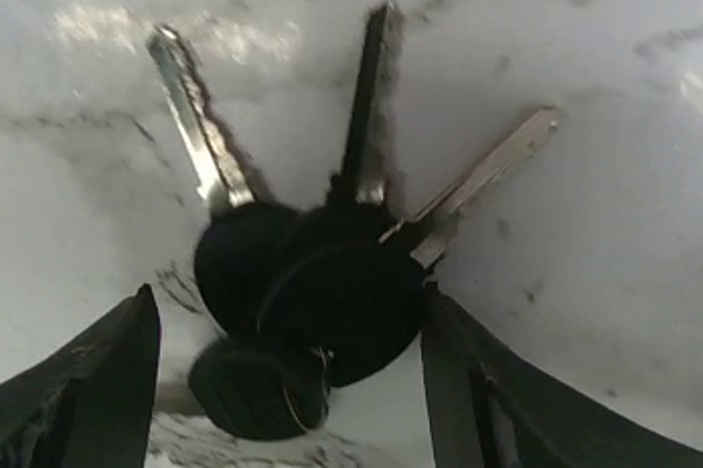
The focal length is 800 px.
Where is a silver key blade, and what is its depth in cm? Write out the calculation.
Location: (219, 167)
Opposite edges: (156, 27), (233, 205)
Size in pixels = sqrt((233 - 156)^2 + (205 - 27)^2) = 194 px
Actual size ≈ 3.5 cm
Depth = focal length * actual size / size in pixels = 800 * 3.5 / 194 = 14.4 cm
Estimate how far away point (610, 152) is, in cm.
12.8
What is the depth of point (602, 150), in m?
0.13
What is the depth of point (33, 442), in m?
0.09
